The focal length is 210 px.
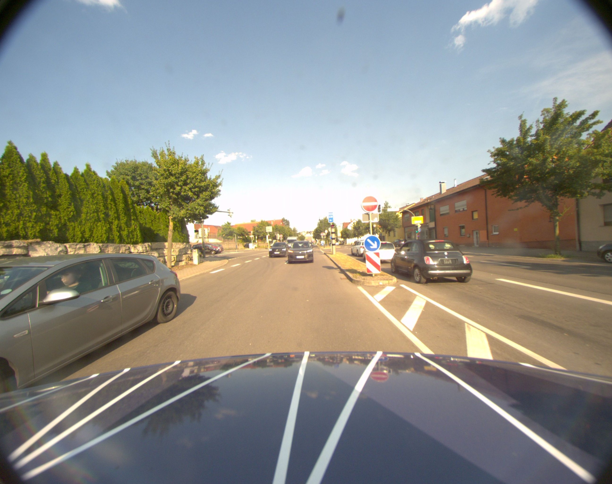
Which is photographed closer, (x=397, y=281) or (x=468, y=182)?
(x=397, y=281)

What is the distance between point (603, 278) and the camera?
25.2 ft

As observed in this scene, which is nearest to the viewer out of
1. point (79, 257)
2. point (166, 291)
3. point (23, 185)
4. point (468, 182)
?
point (166, 291)

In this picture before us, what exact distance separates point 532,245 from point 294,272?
74.9ft

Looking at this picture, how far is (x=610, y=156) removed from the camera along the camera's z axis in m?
10.1

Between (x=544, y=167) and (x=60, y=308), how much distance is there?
19598mm

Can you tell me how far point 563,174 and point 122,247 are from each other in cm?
2238

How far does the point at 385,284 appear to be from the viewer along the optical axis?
282 inches

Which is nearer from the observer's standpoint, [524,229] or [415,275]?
[415,275]

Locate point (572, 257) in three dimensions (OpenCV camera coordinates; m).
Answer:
(15.30, 0.77, 12.38)

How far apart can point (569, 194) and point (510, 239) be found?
10124mm

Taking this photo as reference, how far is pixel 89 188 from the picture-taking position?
29.1 ft

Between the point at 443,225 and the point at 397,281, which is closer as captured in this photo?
the point at 397,281

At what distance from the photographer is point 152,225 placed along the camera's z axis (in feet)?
49.1

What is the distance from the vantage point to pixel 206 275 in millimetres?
11853

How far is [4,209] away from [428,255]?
1255cm

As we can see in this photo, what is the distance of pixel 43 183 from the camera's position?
724 cm

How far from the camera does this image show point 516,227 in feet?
65.9

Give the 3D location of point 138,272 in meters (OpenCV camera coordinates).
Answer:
(-3.10, 0.51, 3.93)

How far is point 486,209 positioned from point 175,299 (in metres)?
29.6

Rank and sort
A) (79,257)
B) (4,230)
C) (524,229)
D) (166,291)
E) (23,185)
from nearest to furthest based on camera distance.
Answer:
(166,291) → (4,230) → (23,185) → (79,257) → (524,229)

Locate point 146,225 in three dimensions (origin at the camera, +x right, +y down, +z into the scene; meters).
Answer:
(-10.87, -1.29, 14.49)

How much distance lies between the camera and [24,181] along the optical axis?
21.7 ft
